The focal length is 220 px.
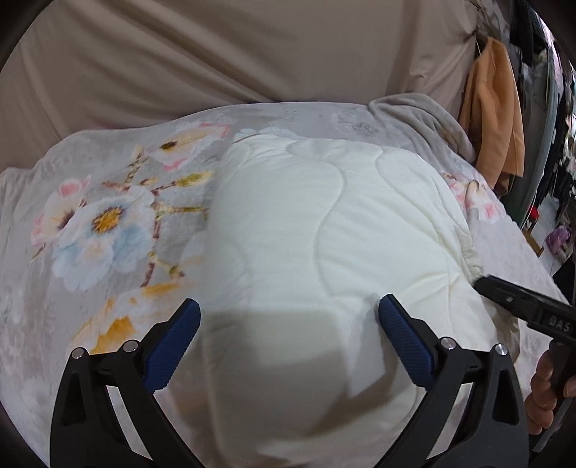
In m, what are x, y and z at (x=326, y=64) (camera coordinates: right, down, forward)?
(0.094, -0.430, 0.437)

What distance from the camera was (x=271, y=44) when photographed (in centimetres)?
36.3

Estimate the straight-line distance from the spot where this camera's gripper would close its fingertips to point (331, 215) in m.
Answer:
0.055

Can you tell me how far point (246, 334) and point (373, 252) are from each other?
0.084 metres

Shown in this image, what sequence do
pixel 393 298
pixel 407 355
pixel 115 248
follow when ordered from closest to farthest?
1. pixel 407 355
2. pixel 393 298
3. pixel 115 248

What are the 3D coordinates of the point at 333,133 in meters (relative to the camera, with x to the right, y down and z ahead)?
(0.099, -0.226, 0.454)

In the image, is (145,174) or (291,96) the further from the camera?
(291,96)

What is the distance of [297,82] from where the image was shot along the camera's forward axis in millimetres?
470

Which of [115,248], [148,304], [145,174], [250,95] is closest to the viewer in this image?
[148,304]

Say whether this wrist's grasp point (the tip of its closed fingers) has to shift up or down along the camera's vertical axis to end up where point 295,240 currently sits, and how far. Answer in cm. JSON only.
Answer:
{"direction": "up", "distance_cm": 3.2}

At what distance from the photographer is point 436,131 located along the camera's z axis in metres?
0.482

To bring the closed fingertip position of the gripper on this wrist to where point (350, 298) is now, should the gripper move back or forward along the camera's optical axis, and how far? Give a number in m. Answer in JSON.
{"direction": "back", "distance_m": 0.022}

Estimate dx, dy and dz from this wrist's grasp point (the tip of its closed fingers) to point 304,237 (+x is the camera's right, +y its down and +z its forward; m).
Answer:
(0.009, -0.033, 0.001)

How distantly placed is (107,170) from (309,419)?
0.530 metres

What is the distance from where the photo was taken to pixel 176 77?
0.358m

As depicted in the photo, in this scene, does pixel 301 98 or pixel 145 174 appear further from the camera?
pixel 301 98

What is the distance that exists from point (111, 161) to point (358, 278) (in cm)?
54.0

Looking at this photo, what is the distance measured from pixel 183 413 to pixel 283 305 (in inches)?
5.80

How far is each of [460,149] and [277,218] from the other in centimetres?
69.9

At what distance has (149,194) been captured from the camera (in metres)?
0.313

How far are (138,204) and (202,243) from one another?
0.155m

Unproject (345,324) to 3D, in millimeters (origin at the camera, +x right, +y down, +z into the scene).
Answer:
(28, 44, 101)

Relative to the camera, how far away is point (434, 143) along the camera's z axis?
1.517ft

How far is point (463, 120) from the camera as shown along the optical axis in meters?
0.497

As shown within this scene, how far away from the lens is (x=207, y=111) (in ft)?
1.484

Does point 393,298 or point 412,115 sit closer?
point 393,298

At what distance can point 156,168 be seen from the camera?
338mm
